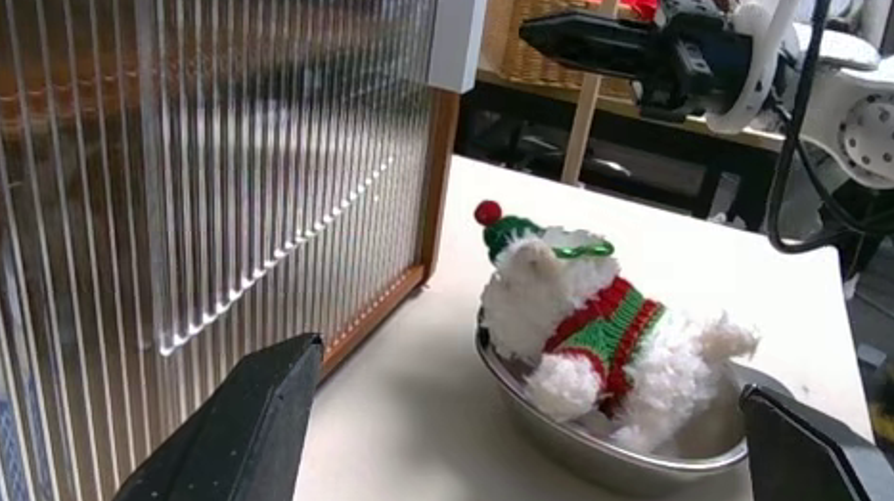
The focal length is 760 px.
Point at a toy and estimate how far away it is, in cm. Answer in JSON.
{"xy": [600, 347], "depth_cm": 37.1}
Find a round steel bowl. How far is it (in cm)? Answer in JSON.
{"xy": [623, 471], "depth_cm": 34.5}
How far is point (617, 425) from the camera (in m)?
0.375
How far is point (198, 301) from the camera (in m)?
0.254
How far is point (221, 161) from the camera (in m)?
0.244
